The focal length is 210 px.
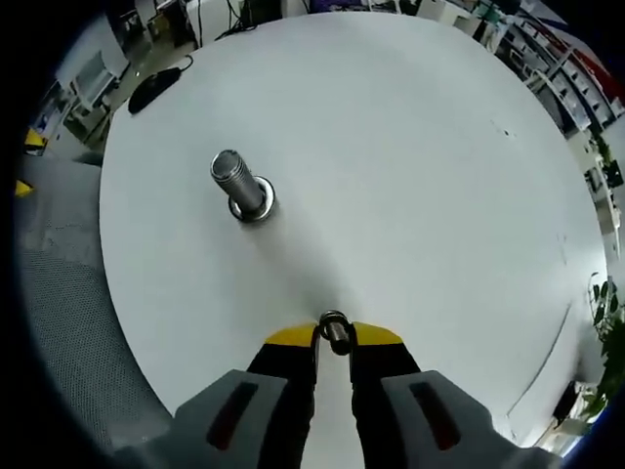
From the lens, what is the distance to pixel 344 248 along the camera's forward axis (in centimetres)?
15.3

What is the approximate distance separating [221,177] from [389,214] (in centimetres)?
12.5

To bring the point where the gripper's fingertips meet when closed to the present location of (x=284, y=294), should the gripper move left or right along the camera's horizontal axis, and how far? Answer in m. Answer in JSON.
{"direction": "left", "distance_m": 0.041}

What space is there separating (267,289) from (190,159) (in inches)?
5.90

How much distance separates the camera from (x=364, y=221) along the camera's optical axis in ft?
0.520

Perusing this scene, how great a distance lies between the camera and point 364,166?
0.170 metres

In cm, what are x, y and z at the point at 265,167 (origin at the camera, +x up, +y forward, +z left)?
(5.6, 16.6, 5.2)

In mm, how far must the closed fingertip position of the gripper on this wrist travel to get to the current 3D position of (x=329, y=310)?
17

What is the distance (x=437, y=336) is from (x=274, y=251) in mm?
151

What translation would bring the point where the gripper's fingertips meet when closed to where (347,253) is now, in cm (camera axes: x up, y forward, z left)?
(4.0, 2.5, -0.5)

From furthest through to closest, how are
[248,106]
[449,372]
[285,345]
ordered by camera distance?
[248,106] → [449,372] → [285,345]

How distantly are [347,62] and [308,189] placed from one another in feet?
0.699

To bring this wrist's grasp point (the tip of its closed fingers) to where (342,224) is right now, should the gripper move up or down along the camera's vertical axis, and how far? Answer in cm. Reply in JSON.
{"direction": "up", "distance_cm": 6.2}

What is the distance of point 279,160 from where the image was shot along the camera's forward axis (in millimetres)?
168

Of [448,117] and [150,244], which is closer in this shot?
[150,244]

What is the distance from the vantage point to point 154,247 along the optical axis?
0.145 m

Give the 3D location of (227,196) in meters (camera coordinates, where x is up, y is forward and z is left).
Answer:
(0.031, 0.159, 0.083)

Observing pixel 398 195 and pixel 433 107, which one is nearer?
pixel 398 195

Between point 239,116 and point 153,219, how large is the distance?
138mm

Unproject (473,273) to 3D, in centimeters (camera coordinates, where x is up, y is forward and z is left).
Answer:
(-3.7, 15.3, -13.6)

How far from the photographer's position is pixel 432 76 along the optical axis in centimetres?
22.1

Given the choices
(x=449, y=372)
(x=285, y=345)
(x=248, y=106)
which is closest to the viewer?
(x=285, y=345)

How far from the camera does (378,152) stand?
6.88 inches

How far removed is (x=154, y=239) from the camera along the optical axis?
14.7 centimetres

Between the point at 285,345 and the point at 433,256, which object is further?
the point at 433,256

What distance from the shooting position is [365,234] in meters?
0.156

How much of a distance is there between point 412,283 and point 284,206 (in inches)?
4.62
